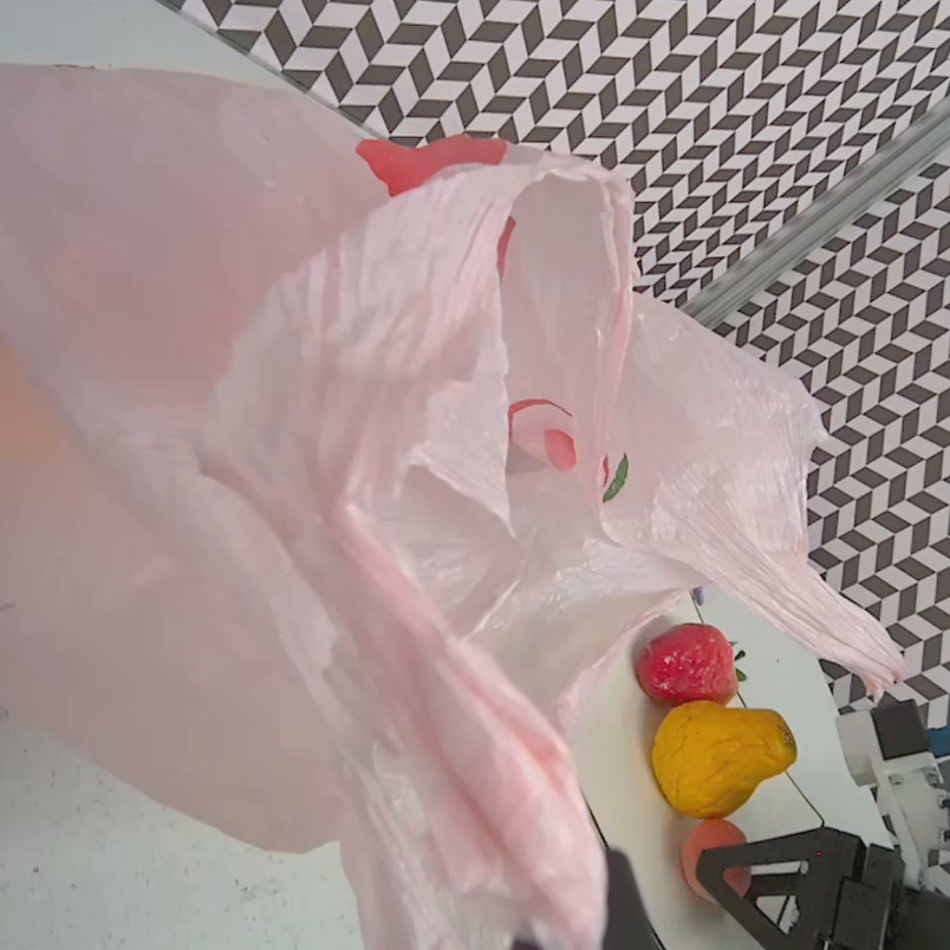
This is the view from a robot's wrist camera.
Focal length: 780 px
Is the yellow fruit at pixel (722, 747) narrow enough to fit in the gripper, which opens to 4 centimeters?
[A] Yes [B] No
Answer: B
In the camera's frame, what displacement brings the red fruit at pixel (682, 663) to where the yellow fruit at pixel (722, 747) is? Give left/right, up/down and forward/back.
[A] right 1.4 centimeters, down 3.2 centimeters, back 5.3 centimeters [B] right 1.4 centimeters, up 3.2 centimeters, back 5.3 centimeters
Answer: A
